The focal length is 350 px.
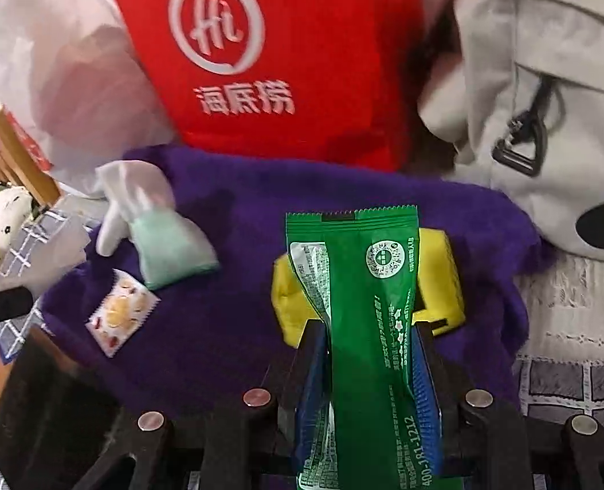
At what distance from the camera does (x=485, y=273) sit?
0.577 feet

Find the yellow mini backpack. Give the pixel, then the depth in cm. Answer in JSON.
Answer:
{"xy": [444, 276], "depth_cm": 18.6}

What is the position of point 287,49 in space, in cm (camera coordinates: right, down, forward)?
(-1.4, -12.5, 20.3)

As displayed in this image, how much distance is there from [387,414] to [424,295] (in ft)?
0.338

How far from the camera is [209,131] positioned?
30.7cm

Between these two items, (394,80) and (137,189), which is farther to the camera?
(137,189)

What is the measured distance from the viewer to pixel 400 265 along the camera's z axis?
0.126 meters

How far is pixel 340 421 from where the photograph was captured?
10.1 centimetres

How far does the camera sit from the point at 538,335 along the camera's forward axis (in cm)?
17.4

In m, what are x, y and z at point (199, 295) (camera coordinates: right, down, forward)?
(-0.078, 0.038, 0.258)

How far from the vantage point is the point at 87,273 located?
0.897ft

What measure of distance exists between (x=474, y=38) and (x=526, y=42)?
0.031 meters

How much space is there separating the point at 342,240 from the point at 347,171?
0.128 metres

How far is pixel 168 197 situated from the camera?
276 mm

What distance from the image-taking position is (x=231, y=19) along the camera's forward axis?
0.653ft

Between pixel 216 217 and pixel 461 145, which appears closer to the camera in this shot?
pixel 461 145

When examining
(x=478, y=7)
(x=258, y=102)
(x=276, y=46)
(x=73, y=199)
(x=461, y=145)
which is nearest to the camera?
(x=478, y=7)

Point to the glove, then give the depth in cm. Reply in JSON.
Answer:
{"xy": [149, 218], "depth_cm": 26.1}

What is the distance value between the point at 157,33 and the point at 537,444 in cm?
33.0

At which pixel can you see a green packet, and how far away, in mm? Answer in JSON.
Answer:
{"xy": [367, 350], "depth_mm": 111}
